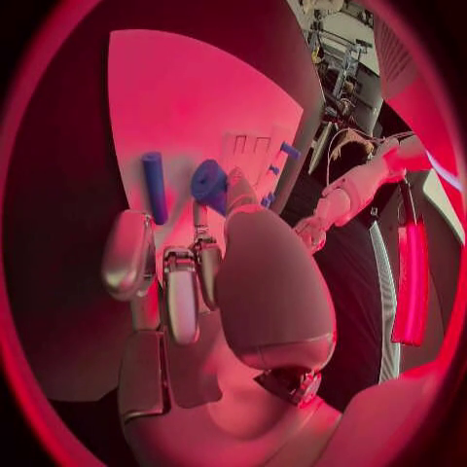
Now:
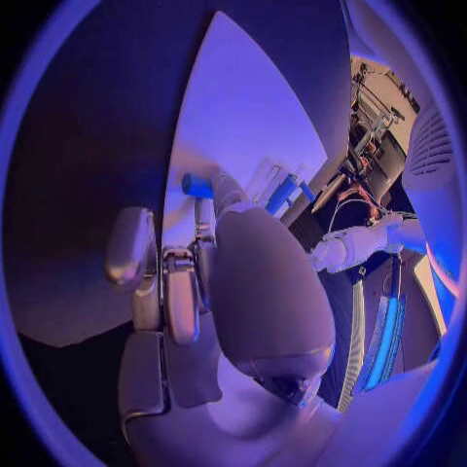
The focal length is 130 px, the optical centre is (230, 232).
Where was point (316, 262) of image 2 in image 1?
[321, 221]
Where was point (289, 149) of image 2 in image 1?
[252, 112]
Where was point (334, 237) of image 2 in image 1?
[333, 189]
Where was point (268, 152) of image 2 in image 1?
[227, 124]
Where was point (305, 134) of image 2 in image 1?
[266, 90]
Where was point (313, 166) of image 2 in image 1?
[290, 123]
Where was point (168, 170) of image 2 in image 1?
[124, 189]
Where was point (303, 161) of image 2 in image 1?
[274, 120]
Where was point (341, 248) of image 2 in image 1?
[343, 197]
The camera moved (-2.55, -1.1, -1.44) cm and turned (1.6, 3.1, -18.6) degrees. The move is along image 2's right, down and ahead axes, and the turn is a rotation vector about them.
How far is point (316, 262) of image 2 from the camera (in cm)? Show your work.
Same point in image 1: (321, 221)
Lens distortion: too large to triangulate
Estimated depth ≈ 34.9 cm
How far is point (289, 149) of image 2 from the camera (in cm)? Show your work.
Same point in image 1: (252, 112)
Lens distortion: too large to triangulate
Estimated depth ≈ 15.9 cm
